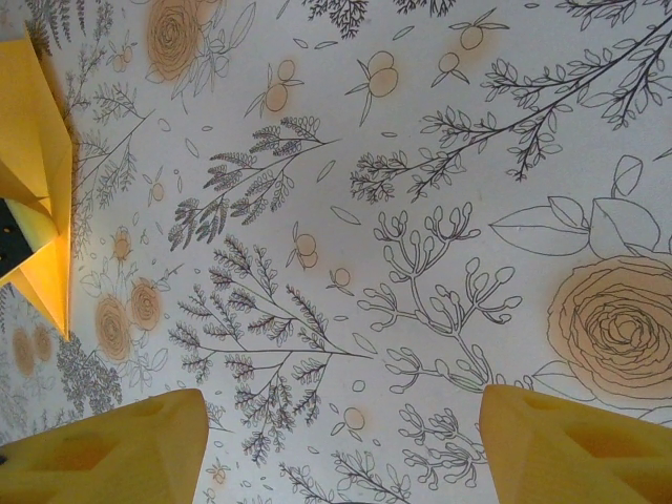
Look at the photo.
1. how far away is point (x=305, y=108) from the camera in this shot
6.2 inches
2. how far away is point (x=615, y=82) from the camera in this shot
4.1 inches
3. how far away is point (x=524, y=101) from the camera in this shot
4.5 inches
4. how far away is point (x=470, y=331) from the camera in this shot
5.1 inches
